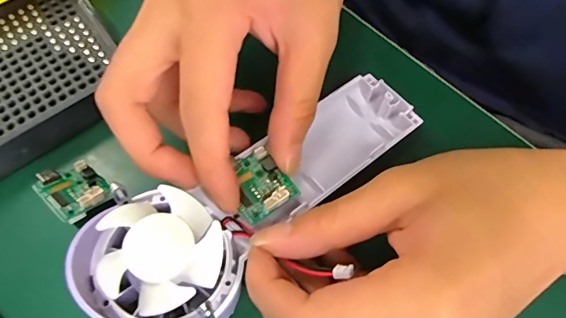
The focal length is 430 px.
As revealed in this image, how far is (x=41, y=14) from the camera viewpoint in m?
0.251

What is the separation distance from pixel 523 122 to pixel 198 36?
0.854 ft

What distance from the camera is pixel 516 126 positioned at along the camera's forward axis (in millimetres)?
323

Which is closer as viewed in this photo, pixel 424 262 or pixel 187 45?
pixel 424 262

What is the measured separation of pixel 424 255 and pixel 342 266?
0.034 m

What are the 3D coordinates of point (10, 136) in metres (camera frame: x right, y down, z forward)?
(-0.132, -0.011, 0.208)

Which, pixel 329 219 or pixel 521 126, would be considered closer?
pixel 329 219

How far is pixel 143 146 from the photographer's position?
0.176 m

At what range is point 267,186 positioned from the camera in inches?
7.72

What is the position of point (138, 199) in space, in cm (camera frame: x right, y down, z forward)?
(-6.4, 1.8, 19.1)

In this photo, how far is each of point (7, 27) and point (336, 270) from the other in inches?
8.97

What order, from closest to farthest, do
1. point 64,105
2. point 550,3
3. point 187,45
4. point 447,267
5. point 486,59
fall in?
point 447,267, point 187,45, point 64,105, point 550,3, point 486,59

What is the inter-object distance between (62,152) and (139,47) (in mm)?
100

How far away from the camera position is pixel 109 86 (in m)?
0.170

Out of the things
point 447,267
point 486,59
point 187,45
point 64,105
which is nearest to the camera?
point 447,267

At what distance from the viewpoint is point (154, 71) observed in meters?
0.173

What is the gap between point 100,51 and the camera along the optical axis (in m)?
0.241

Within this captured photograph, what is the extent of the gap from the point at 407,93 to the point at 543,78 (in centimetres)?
9.7

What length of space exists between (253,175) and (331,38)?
0.070 metres

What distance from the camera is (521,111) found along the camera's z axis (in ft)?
1.030

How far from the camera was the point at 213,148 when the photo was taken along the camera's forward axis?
0.169m

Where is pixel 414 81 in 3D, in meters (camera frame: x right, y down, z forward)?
(0.107, -0.063, 0.355)

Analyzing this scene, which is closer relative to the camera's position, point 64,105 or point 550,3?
point 64,105
